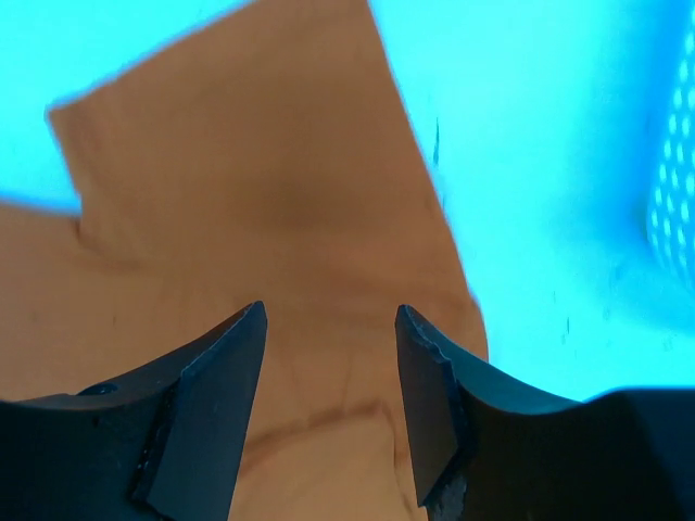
Quick one: the spot at (342, 437) nearer the lens than the spot at (671, 143)?
No.

Now determine: the spot at (454, 351) or the spot at (593, 199), which is farther from the camera? Tell me briefly.
The farther one is the spot at (593, 199).

Work out how far the spot at (641, 70) is from the camera's viewpoint. Tell me briefly.
Approximately 19.6 centimetres.

Where along the depth axis is the spot at (341, 359), counting from the camera? Tell me briefly.
Roughly 24.5 centimetres from the viewpoint.

Find the depth of the spot at (585, 308). Tell me briefly.
I'd estimate 23.6 centimetres.

How far is the spot at (585, 308) from the spot at (342, 437)? Tell me briefly.
I'd say 16.2 centimetres.

Could you work out the distance between the spot at (641, 70) and the spot at (341, 359)? Tell me briefly.
roughly 20.8 centimetres

What is the distance between the spot at (593, 199) and the spot at (454, 351), measured point to point? Tell me briefly.
Straight line: 16.1 centimetres.

